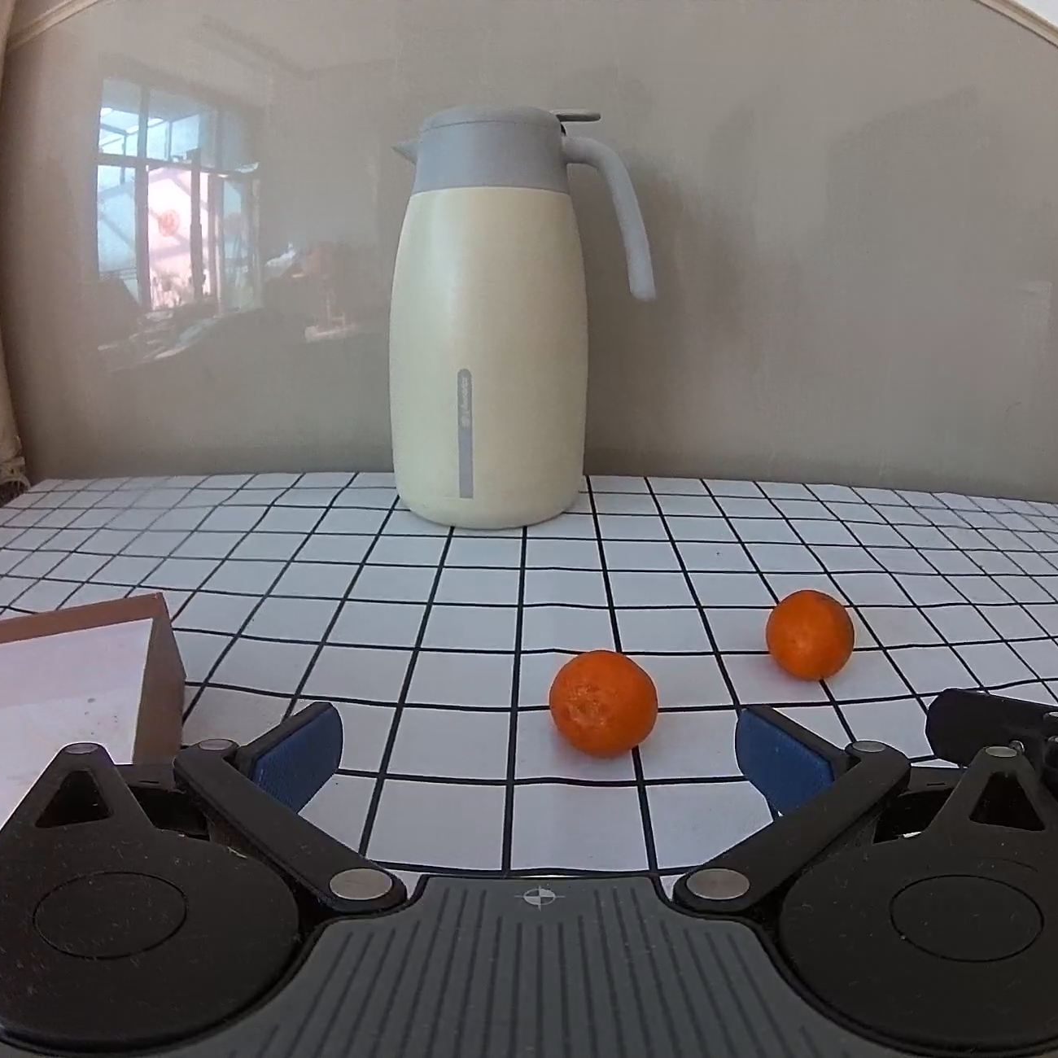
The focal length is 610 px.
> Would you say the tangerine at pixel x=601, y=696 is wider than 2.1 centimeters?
Yep.
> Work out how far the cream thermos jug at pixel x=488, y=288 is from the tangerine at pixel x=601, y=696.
Close to 24.0 centimeters.
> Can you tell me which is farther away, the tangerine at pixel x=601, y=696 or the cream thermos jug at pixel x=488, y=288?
Looks like the cream thermos jug.
